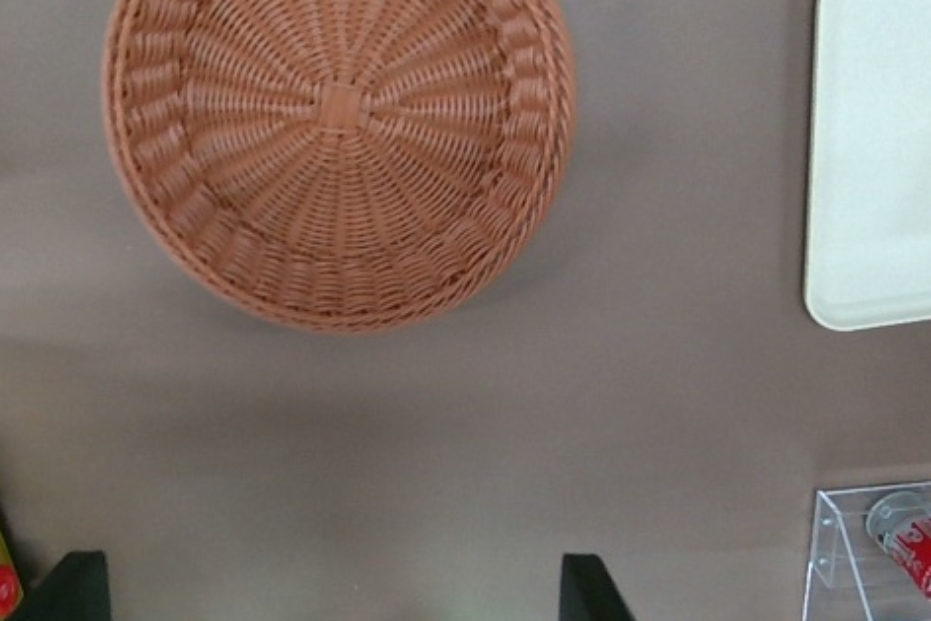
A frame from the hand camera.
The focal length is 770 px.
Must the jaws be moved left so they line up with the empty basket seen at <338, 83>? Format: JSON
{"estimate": true}
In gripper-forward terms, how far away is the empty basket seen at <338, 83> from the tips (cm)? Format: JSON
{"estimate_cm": 37}
